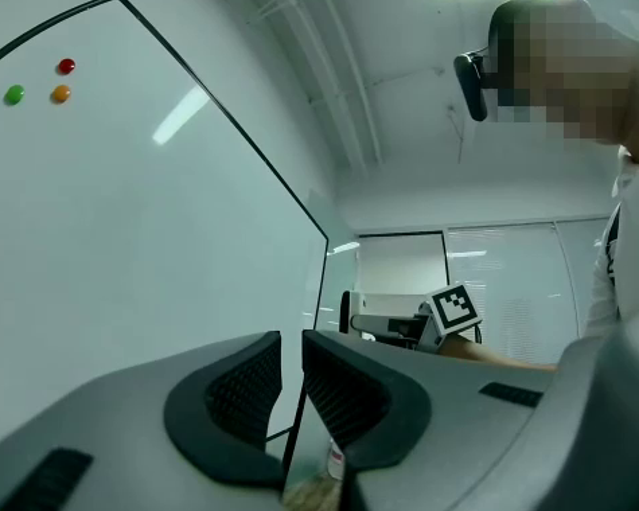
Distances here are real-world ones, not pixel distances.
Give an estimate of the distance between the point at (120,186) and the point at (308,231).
About 69.6 cm, straight-line.
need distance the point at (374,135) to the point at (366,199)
79.0 cm
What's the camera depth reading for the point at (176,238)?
Around 33.6 cm.
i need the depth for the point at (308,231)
Maybe 86.3 cm.
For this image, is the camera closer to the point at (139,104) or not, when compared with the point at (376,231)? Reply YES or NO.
YES.
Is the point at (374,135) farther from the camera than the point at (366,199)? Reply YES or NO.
NO.
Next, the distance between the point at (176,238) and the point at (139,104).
It comes to 28.4 cm.
